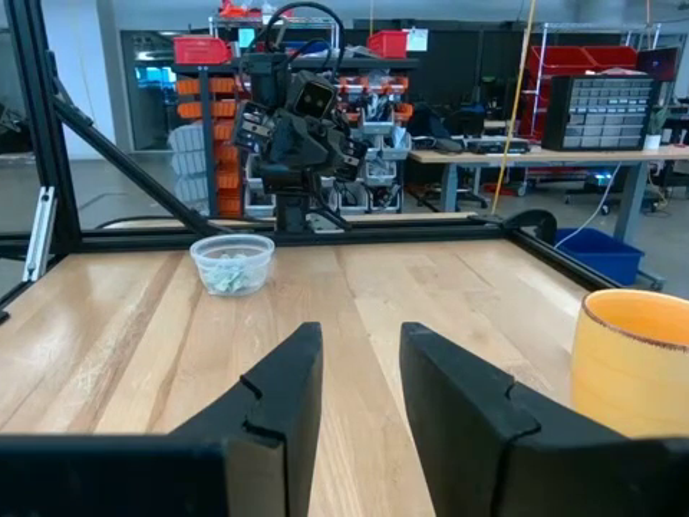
Measure the sideways offset of the cup at (658,345) from the jaws.
Options: left: 18.8 cm | right: 18.8 cm
right: 18.8 cm
What's the forward offset of the cup at (658,345) from the fingertips along the tool axis?
Options: 29.5 cm | 13.6 cm
13.6 cm
Which way, up or down in its own camera frame, should the end effector shift to point directly at the cup at (658,345)?
Options: up | down
down
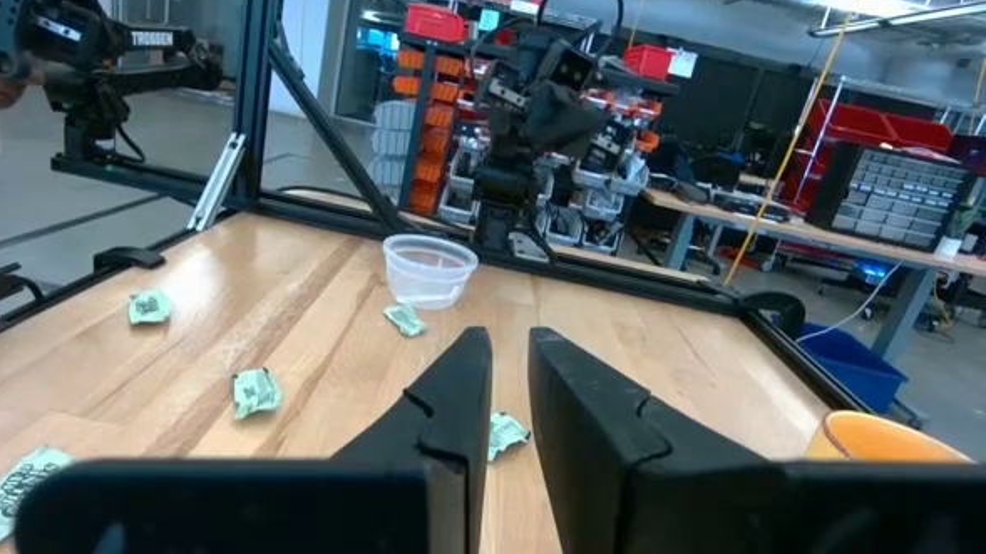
Measure the sideways offset of the orange cup from the jaws.
Options: right: 22.1 cm | left: 22.1 cm
right: 22.1 cm
What's the forward offset of the orange cup from the fingertips along the tool axis?
Options: 15.4 cm | 33.8 cm
15.4 cm
Which way, up or down in its own camera frame, should the end effector shift to point directly at the orange cup?
Options: down | up
down
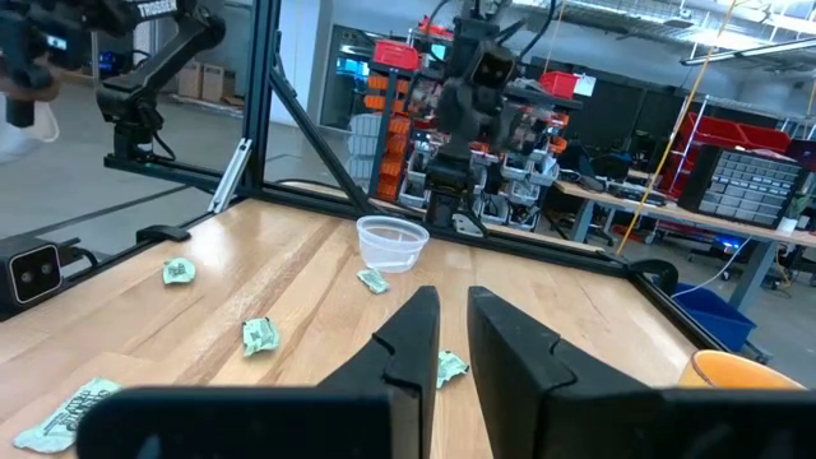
Measure the sideways offset of the orange cup from the jaws.
Options: left: 22.1 cm | right: 22.1 cm
right: 22.1 cm
What's the forward offset of the orange cup from the fingertips along the tool axis?
Options: 15.4 cm | 10.5 cm | 33.0 cm | 22.6 cm
15.4 cm
Which way, up or down in its own camera frame, should the end effector shift to point directly at the orange cup?
Options: down | up
down
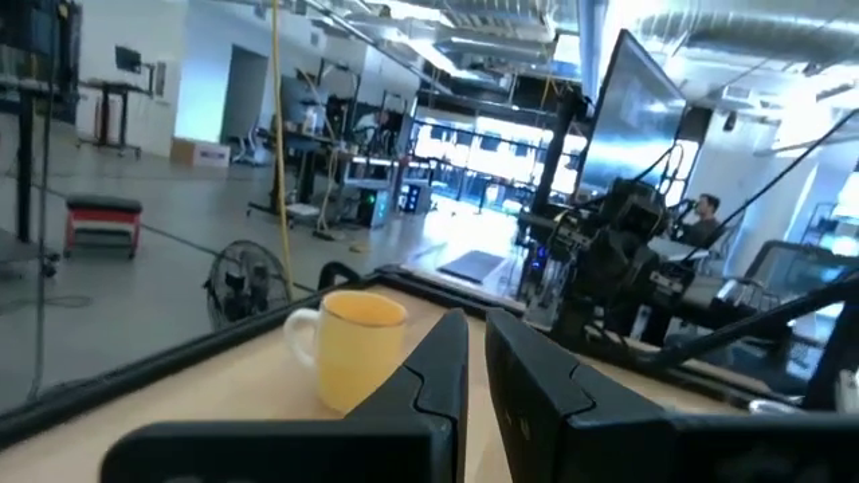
Measure the sideways offset of the cup at (356,322) from the jaws.
Options: left: 8.1 cm | right: 8.1 cm
left: 8.1 cm
What's the forward offset of the cup at (356,322) from the fingertips along the tool axis?
Options: 25.3 cm | 3.3 cm | 12.9 cm | 6.5 cm
25.3 cm
Which way, up or down in its own camera frame, should the end effector shift to point directly at the cup at (356,322)?
Options: down | up
down
